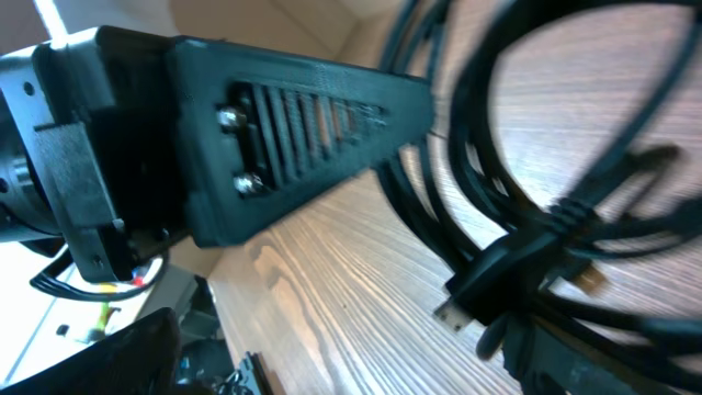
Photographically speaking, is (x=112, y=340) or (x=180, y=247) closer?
(x=112, y=340)

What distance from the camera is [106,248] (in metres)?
0.095

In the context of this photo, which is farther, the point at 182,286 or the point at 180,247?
the point at 182,286

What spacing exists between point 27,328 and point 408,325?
2650mm

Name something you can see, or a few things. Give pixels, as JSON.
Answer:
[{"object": "cables", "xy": [527, 241]}]

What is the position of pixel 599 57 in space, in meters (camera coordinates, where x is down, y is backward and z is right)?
(-0.141, -0.356, 0.255)

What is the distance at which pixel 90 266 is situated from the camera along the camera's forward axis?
9.6 centimetres

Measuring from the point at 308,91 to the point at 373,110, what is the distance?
0.067ft

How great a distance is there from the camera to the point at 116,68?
89 mm

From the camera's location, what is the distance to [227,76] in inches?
4.07

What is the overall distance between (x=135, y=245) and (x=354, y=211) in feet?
1.513

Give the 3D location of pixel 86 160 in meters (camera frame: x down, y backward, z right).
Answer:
(-0.009, -0.089, -0.066)

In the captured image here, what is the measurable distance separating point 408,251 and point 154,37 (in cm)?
37.4

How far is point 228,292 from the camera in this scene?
2.572 feet

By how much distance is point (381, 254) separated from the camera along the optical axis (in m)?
0.469

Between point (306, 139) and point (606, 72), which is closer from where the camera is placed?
point (306, 139)

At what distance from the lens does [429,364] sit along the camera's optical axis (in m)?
0.346

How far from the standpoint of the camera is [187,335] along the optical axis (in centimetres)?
230.0
